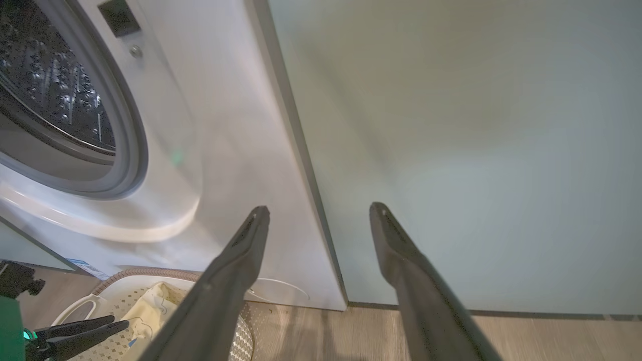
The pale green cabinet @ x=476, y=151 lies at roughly 17 cm from the camera.
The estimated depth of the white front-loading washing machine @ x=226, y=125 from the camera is 19 cm.
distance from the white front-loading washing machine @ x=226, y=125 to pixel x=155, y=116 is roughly 9 cm
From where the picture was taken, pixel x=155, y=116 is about 22 cm away.
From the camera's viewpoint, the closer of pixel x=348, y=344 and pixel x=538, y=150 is pixel x=538, y=150.
